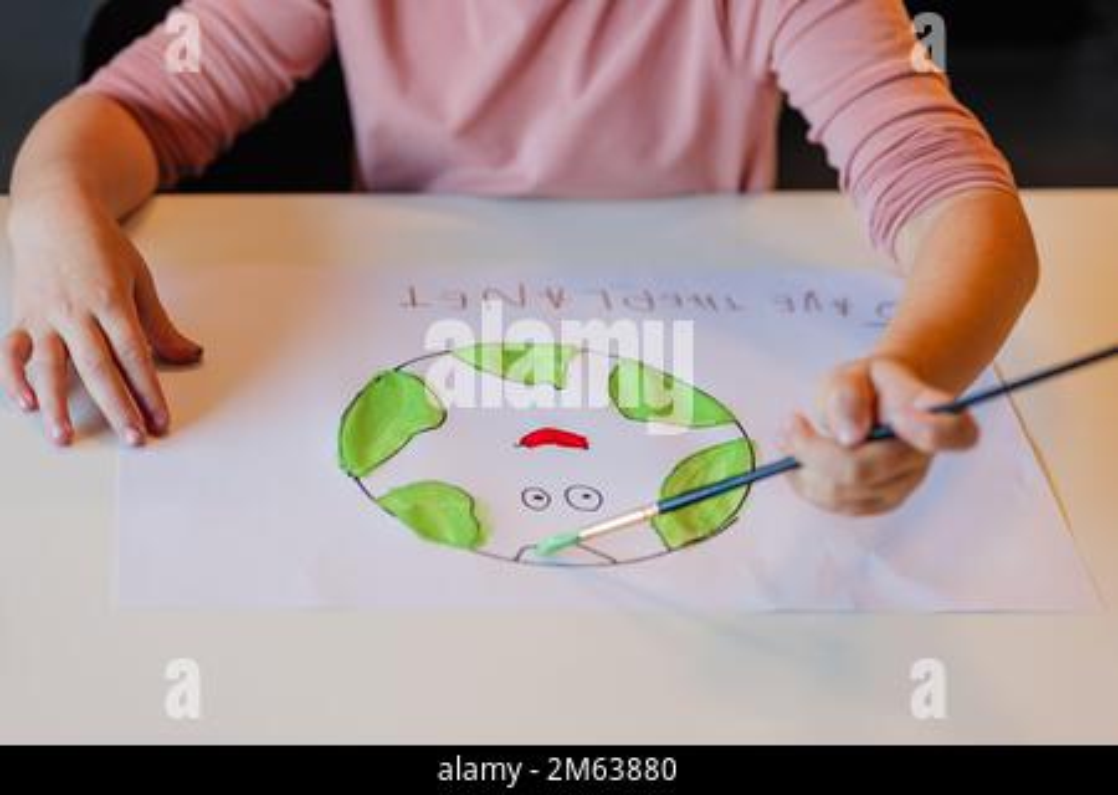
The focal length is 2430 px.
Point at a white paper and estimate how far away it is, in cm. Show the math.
Pixel: (359, 555)
Edge pixels: (127, 458), (1052, 495)
Size in the image = √((1052 - 127)² + (495 - 458)²) = 926 px
Real size ≈ 40.0 cm
Distance from the camera = focal length × real size / size in the image = 2430 × 40.0 / 926 = 105.0 cm
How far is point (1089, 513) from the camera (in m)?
1.052
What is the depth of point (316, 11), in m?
1.275
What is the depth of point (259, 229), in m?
1.216
